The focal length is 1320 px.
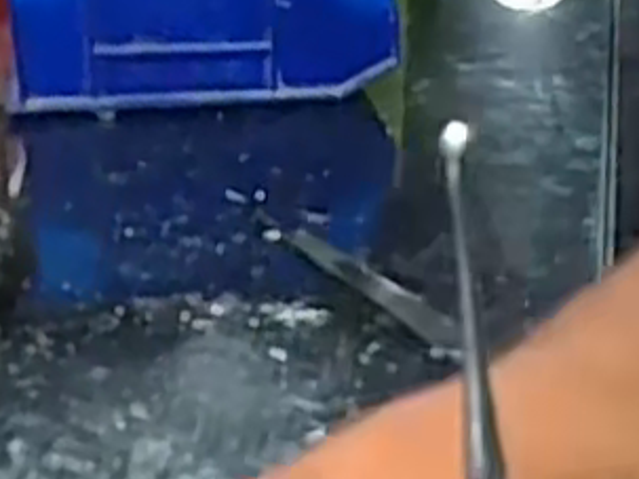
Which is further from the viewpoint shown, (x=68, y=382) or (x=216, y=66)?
(x=216, y=66)

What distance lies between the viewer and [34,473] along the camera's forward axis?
34.2 cm

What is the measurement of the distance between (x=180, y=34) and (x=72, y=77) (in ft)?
0.162

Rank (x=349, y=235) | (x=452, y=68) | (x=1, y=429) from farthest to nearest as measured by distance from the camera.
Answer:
(x=452, y=68), (x=349, y=235), (x=1, y=429)

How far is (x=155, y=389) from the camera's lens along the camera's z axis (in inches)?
14.93

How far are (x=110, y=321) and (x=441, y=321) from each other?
102 millimetres

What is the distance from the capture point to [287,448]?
353 millimetres

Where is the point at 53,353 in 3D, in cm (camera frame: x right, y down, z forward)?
(-7.8, 3.4, 39.8)

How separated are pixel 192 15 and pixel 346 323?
0.219m

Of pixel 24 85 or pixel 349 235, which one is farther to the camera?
pixel 24 85

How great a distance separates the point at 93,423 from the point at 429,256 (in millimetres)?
139

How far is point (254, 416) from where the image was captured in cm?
36.9

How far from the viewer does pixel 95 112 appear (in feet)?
1.913

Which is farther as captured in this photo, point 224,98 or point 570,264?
point 224,98

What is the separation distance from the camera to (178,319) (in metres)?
0.418

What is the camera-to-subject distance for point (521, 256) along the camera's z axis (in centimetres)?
44.9

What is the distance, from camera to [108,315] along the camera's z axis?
16.49 inches

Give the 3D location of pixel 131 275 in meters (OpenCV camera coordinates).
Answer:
(-0.063, 0.012, 0.453)

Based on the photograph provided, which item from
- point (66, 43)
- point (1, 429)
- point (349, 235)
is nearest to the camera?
point (1, 429)

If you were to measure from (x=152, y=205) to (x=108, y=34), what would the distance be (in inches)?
4.32

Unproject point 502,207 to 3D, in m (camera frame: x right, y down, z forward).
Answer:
(0.068, -0.012, 0.484)

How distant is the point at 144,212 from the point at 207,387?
0.127 meters

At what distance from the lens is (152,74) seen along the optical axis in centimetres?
58.2
